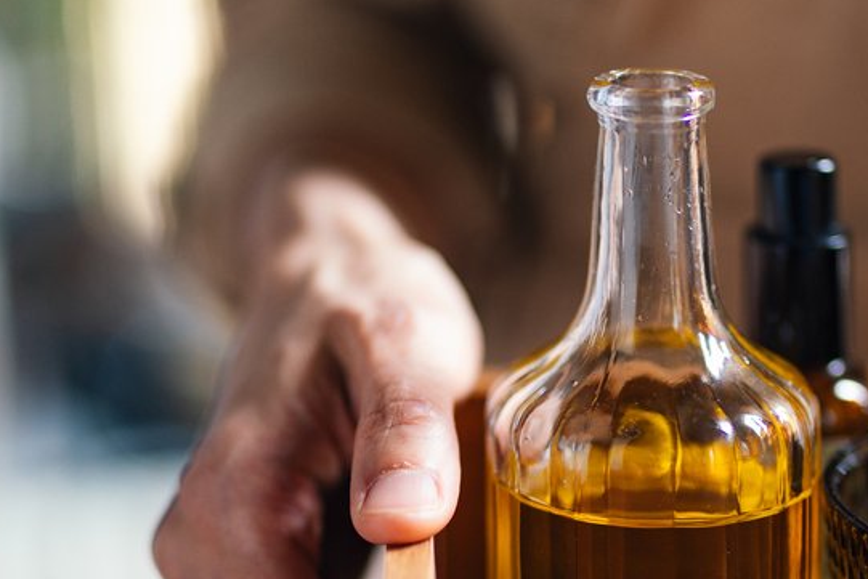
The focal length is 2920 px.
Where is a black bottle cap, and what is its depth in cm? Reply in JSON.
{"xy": [799, 259], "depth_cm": 65.3}
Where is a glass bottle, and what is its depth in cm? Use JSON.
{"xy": [652, 422], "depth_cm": 59.3}
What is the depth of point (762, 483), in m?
0.591
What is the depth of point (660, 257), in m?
0.597
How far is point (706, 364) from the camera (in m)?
0.598
